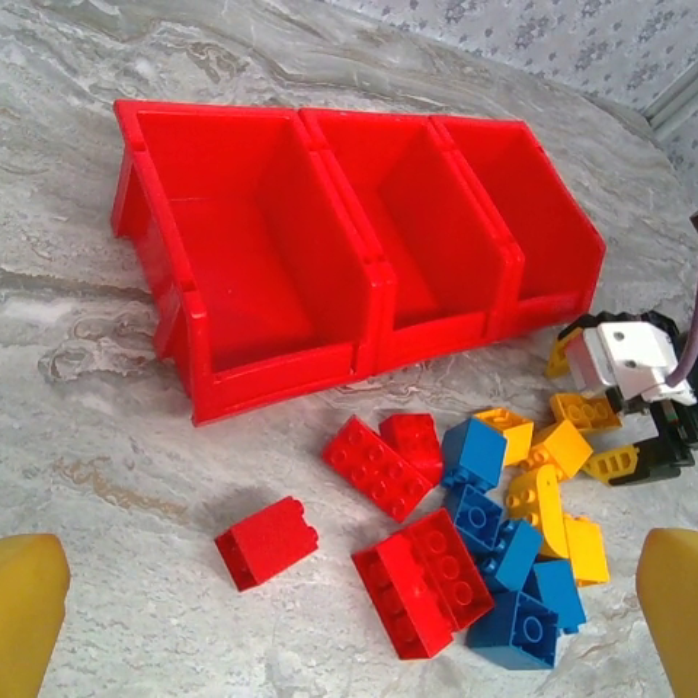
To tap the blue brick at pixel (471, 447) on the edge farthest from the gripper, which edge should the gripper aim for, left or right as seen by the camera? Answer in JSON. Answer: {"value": "right"}
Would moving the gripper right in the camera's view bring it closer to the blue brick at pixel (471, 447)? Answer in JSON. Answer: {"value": "yes"}
